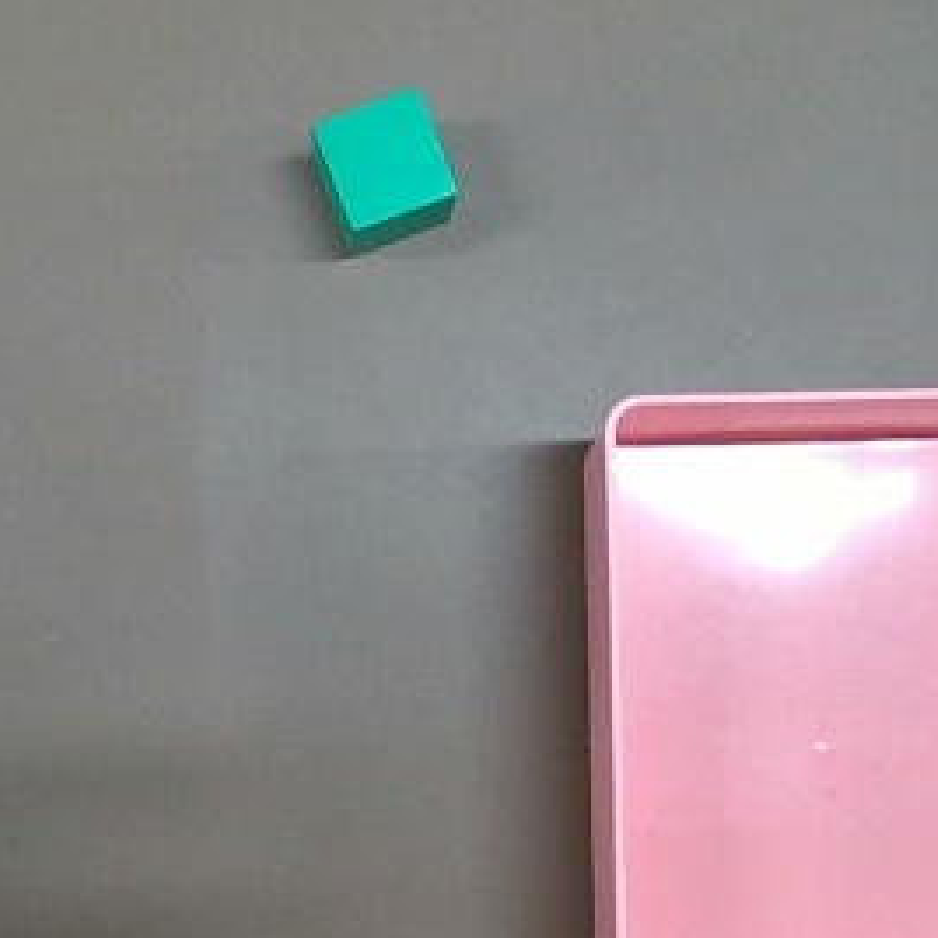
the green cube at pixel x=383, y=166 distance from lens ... 0.58 m
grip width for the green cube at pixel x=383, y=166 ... 0.05 m
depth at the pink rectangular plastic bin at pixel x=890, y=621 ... 0.64 m
